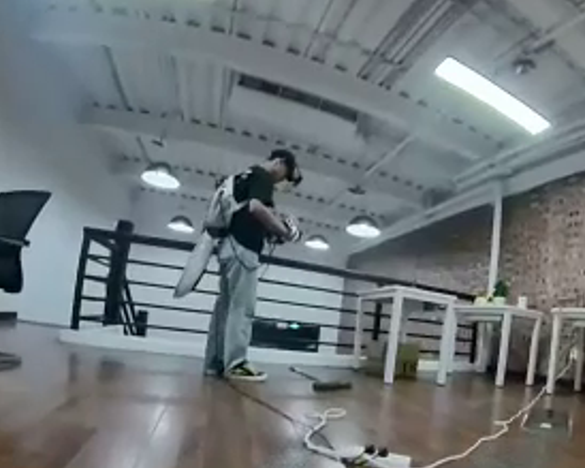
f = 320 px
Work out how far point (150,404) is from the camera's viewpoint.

120.0cm

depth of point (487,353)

315.4cm

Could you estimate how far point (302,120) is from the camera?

379.2cm

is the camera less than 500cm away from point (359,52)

Yes

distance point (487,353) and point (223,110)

461.4cm

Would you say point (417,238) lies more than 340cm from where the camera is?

Yes

